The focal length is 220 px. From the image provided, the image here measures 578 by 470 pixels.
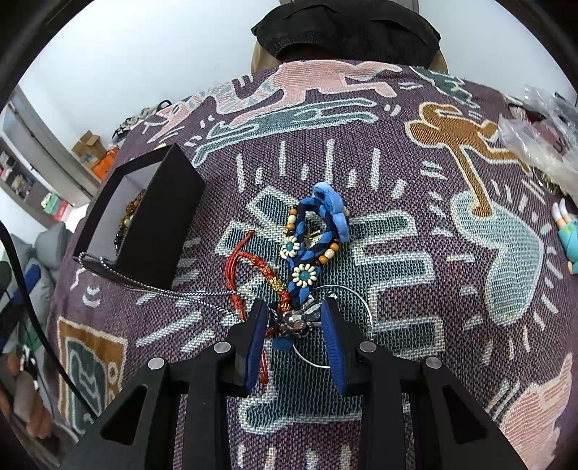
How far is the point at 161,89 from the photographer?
1.176 metres

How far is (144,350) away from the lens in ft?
0.464

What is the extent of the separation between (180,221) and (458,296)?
0.726 feet

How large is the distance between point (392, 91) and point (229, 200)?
0.272 meters

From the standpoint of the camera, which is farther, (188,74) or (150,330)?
(188,74)

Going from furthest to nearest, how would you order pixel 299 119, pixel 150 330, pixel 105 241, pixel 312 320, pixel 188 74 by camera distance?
pixel 188 74
pixel 299 119
pixel 105 241
pixel 150 330
pixel 312 320

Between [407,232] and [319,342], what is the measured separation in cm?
9.6

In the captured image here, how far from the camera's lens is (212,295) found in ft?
0.498

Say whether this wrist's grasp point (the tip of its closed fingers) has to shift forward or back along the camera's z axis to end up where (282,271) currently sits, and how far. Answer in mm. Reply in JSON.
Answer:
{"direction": "forward", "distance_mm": 20}

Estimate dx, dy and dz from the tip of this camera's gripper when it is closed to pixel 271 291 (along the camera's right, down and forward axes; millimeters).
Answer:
(-15, -8, 14)

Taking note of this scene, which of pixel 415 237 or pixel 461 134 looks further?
pixel 461 134

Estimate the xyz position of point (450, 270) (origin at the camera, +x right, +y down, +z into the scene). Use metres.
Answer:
(0.107, 0.015, 0.123)

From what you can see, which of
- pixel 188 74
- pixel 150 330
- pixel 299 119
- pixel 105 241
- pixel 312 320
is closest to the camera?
pixel 312 320

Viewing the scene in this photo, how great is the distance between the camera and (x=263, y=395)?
114 millimetres

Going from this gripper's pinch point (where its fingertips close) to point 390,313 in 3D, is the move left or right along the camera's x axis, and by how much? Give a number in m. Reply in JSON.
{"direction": "right", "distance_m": 0.058}

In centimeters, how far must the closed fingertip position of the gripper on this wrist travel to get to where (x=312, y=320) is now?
1.2

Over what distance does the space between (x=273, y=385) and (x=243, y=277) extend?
7.6 centimetres

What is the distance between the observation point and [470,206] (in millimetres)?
138

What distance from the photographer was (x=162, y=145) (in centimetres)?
29.1

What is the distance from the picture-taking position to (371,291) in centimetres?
13.1

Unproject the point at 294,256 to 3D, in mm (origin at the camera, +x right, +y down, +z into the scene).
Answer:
(1, 5, 142)

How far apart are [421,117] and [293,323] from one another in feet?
0.855

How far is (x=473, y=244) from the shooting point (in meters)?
0.125

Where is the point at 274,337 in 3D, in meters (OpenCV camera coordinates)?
(-0.011, 0.053, 0.126)

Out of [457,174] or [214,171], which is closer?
[457,174]

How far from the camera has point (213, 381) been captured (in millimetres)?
57

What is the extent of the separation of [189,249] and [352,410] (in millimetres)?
171
